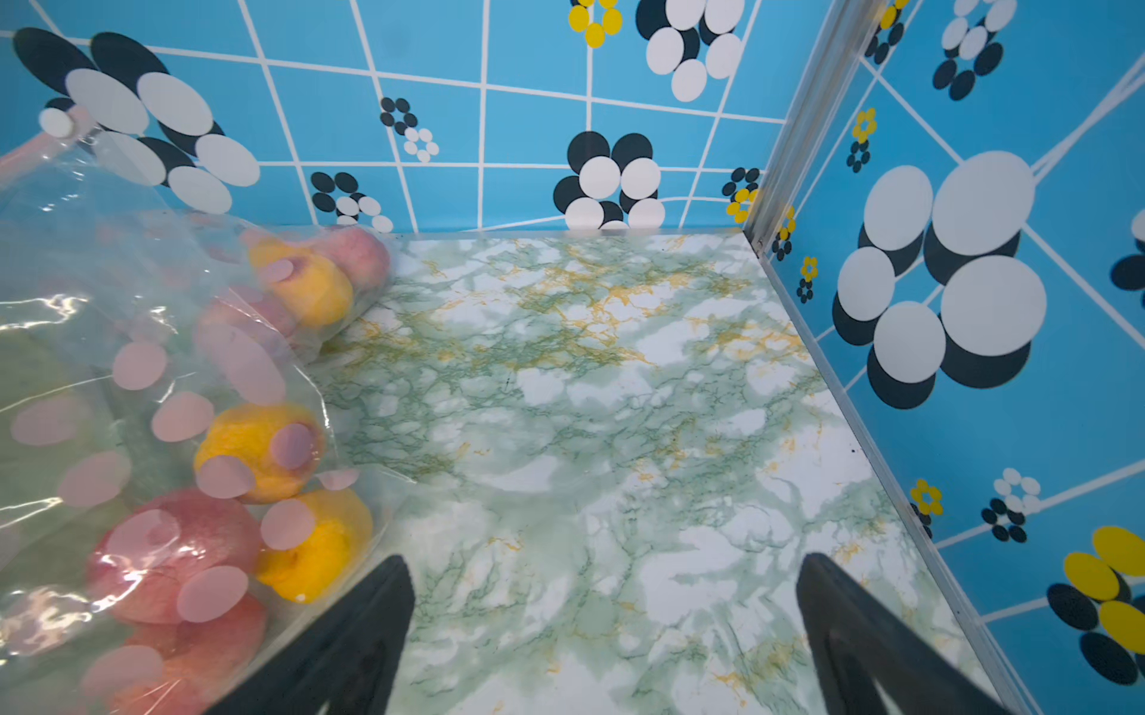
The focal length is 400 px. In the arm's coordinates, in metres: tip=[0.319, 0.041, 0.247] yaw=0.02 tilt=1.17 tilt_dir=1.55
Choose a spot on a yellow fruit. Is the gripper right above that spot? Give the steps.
Yellow fruit: pixel (300, 572)
Spot straight below the gripper: (560, 667)
Gap right in the image ≈ -0.162 m
Gap up in the image ≈ 0.036 m
Image right, in the arm's axes = (cos(yaw), sin(yaw)) = (cos(0.02), sin(0.02)) = (1.000, 0.020)
Image up, in the arm's axes = (-sin(yaw), cos(yaw)) = (-0.020, 1.000)
Move = gap right × image right + gap up × image up = -0.162 × (1.000, 0.020) + 0.036 × (-0.020, 1.000) = (-0.163, 0.033) m
New position = tip + move = (0.319, 0.041) + (-0.163, 0.033) = (0.156, 0.074) m
Distance to move = √((-0.163)² + 0.033²) = 0.166 m
Lined up (within 0.02 m)? 0.166 ≥ 0.02, so no
